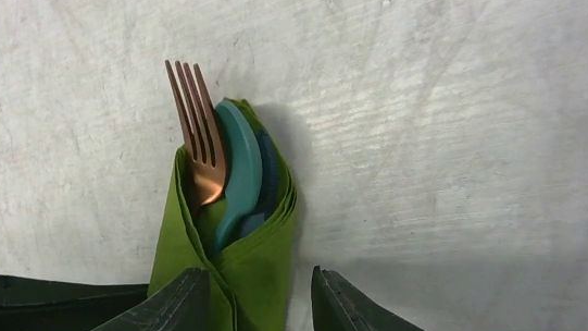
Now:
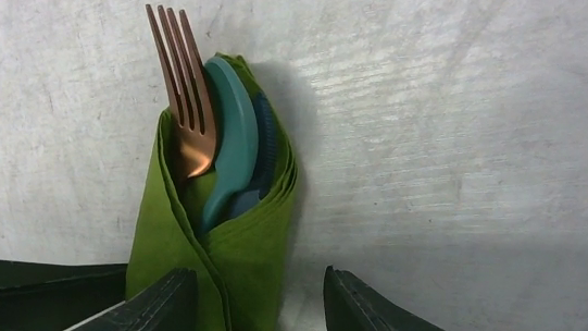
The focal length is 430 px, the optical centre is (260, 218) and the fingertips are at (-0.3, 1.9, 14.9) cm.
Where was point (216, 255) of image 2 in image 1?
[227, 272]
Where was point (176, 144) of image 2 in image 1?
[191, 176]
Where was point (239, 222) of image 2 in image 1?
[247, 241]
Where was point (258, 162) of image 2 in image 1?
[262, 189]
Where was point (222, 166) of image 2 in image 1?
[231, 193]
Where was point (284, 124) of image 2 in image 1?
[284, 156]
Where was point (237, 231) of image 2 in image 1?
[246, 249]
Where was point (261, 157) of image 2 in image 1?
[265, 184]
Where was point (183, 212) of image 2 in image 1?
[196, 235]
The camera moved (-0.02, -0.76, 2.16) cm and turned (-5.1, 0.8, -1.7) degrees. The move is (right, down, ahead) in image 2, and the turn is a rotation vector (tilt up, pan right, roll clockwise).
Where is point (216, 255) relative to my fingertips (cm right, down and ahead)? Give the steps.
In image 1: (227, 272)
Lens distortion: small
With the camera's turn undone = (227, 272) rotated by (5.1, -0.8, 1.7) degrees = (220, 232)
Shift in y = 232 − 255 = -23 px
Pixels from centre = 232 − 218 = 14 px
Depth = (focal length × move down − pixels from centre × move ahead) ÷ shift = (430 × (-0.76) − 14 × 2.16) ÷ (-23) = (-326.8 − 30.24) ÷ (-23) = -357.04 ÷ (-23) = 15.5 cm
Right of the camera = (x − centre x) × depth ÷ focal length = (216 − 260) × 15.5 ÷ 430 = -1.6 cm
Down from the camera = (y − centre y) × depth ÷ focal length = (255 − 218) × 15.5 ÷ 430 = 1.3 cm
Offset = (right, down, depth) − fingertips = (-1.6, 1.3, 15.5) − (-0.3, 1.9, 14.9) = (-1.3, -0.6, 0.6) cm
Between the fingers? maybe
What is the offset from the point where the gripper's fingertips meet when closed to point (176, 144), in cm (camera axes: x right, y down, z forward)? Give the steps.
In image 1: (191, 176)
Lens distortion: small
With the camera's turn undone = (191, 176) rotated by (5.1, -0.8, 1.7) degrees = (186, 135)
Shift in x = 186 − 176 = 10 px
Pixels from centre = 186 − 260 = -74 px
Depth = (focal length × move right − pixels from centre × move ahead) ÷ shift = (430 × (-0.02) − (-74) × 2.16) ÷ 10 = (-8.6 − (-159.84)) ÷ 10 = 151.24 ÷ 10 = 15.1 cm
Right of the camera = (x − centre x) × depth ÷ focal length = (176 − 260) × 15.1 ÷ 430 = -2.9 cm
Down from the camera = (y − centre y) × depth ÷ focal length = (144 − 218) × 15.1 ÷ 430 = -2.6 cm
Offset = (right, down, depth) − fingertips = (-2.9, -2.6, 15.1) − (-0.3, 1.9, 14.9) = (-2.6, -4.5, 0.2) cm
Between the fingers? no
